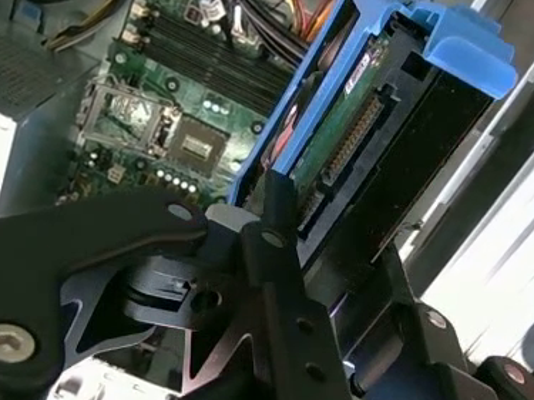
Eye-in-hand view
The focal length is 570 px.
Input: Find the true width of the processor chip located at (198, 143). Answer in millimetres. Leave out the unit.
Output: 40
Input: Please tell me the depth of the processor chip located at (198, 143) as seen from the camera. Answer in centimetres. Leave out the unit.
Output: 46.4
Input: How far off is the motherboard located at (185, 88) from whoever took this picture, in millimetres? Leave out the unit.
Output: 444
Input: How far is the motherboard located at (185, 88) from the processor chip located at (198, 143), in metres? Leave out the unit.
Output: 0.044
